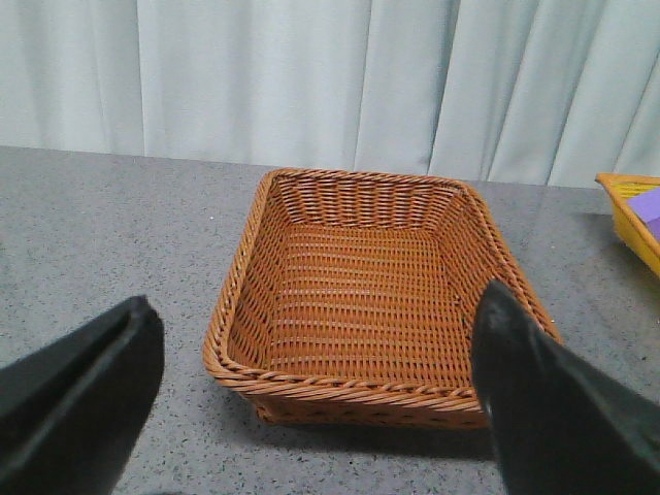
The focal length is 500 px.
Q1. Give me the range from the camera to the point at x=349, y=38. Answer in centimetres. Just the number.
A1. 68.3

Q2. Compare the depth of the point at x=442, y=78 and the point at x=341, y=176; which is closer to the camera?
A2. point at x=341, y=176

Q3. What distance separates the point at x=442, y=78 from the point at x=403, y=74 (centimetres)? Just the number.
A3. 5.7

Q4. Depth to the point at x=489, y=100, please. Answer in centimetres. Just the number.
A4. 72.7

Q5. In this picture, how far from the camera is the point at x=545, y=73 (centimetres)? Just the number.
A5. 71.5

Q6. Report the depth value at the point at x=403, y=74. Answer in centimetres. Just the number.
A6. 70.8

